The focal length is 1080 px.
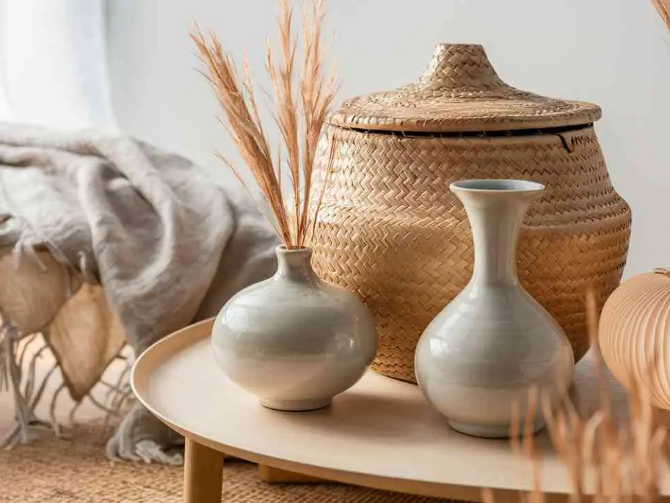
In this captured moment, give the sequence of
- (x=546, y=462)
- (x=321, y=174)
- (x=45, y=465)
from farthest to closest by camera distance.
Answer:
(x=45, y=465), (x=321, y=174), (x=546, y=462)

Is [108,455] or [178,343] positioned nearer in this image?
[178,343]

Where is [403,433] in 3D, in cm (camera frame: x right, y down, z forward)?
(7, 18, 106)

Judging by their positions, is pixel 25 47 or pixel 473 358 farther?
pixel 25 47

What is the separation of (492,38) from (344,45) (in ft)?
1.30

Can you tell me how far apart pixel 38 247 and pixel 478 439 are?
3.27 feet

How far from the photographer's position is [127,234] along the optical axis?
1847 millimetres

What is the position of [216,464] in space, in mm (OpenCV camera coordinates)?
(-130, 234, 1185)

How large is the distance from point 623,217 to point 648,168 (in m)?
0.91

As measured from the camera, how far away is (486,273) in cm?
104

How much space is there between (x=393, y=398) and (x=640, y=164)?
113cm

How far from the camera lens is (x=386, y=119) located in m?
1.19

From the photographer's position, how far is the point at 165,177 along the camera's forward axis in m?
2.01

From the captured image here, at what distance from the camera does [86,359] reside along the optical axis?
6.03ft

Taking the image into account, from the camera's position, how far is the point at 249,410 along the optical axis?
1.12 meters

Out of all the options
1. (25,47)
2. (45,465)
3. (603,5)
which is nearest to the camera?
(45,465)

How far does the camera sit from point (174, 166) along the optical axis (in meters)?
2.04

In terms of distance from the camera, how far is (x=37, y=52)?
293cm

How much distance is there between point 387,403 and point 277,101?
1.13ft

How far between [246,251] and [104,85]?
4.58ft

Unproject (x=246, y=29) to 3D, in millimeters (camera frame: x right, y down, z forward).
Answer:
(-228, -570, 2761)

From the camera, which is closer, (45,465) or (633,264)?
(45,465)

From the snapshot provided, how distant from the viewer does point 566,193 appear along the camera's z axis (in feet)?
3.92
